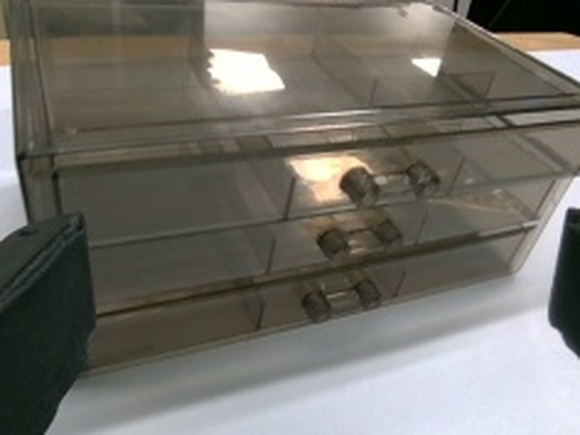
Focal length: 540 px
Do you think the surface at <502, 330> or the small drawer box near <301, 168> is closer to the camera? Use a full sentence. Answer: Comparing the surface at <502, 330> with the small drawer box near <301, 168>, the nearer to the camera is the small drawer box near <301, 168>.
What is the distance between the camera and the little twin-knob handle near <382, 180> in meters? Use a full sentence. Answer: The camera sees the little twin-knob handle near <382, 180> at a depth of 0.188 m.
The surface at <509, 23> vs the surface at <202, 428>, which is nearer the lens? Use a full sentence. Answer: Between the surface at <509, 23> and the surface at <202, 428>, the one closer to the camera is the surface at <202, 428>.
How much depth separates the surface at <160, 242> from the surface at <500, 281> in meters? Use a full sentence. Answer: The extra depth of the surface at <500, 281> over the surface at <160, 242> is 0.115 m.
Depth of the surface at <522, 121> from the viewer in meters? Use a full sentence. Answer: In this image, the depth of the surface at <522, 121> is roughly 0.209 m.
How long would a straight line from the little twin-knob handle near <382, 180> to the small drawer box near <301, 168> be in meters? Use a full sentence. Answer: The estimated distance from the small drawer box near <301, 168> to the little twin-knob handle near <382, 180> is 0.031 m.
